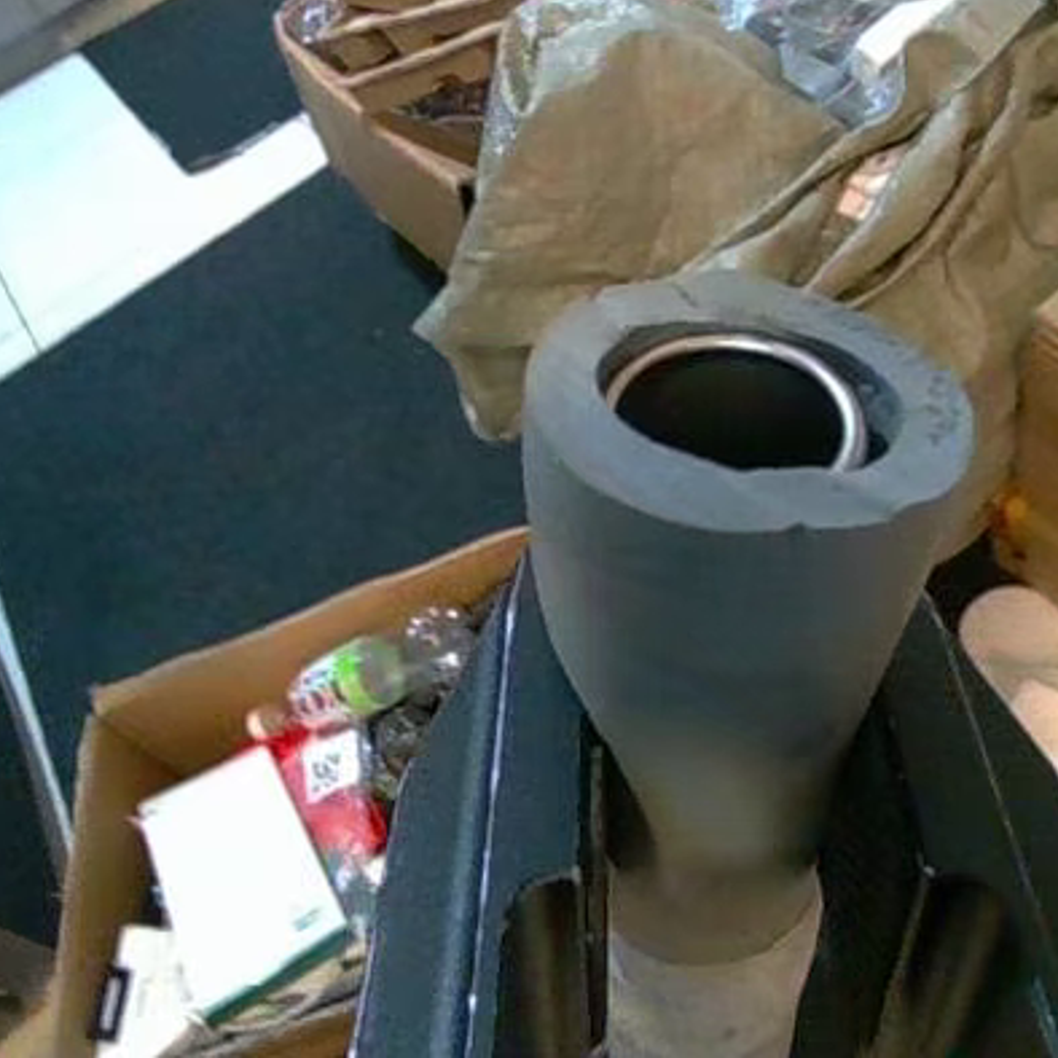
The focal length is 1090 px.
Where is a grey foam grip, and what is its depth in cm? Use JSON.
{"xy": [645, 549], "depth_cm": 6.0}
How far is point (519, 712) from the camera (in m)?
0.07
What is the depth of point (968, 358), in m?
0.76
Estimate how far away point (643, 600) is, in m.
0.06
